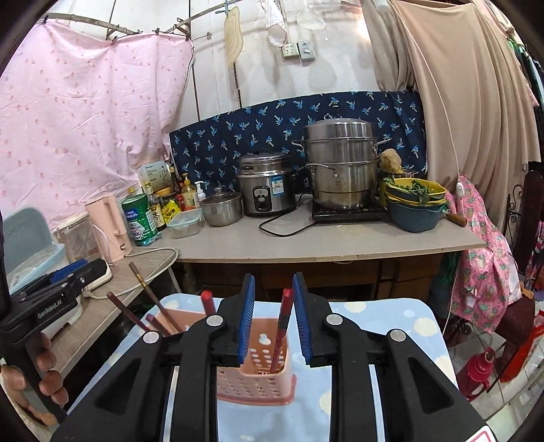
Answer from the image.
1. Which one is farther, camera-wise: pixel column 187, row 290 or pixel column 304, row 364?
pixel column 187, row 290
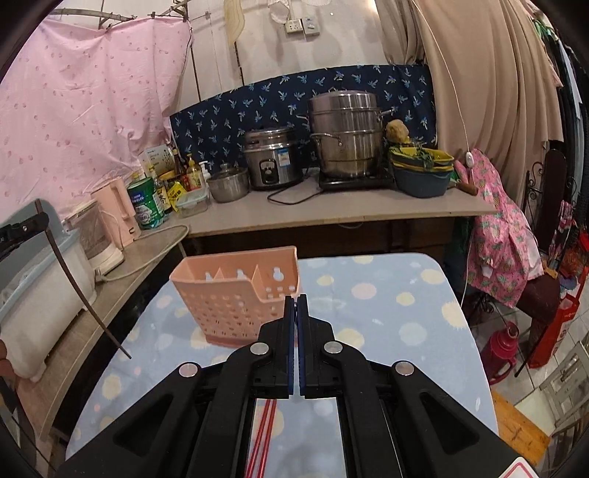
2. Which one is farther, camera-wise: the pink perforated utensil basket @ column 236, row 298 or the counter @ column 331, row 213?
the counter
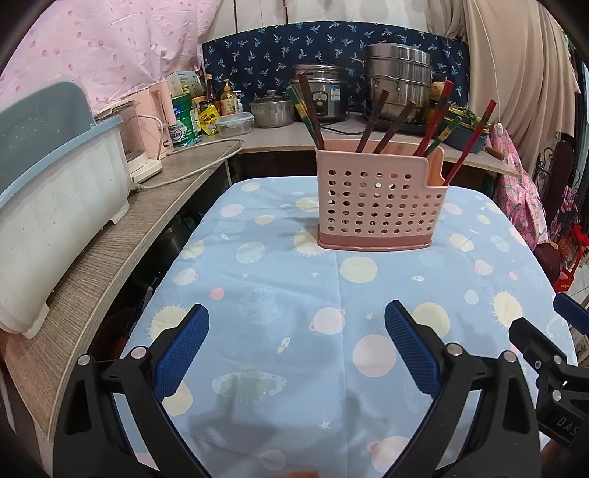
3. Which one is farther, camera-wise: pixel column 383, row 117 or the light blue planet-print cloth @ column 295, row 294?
pixel column 383, row 117
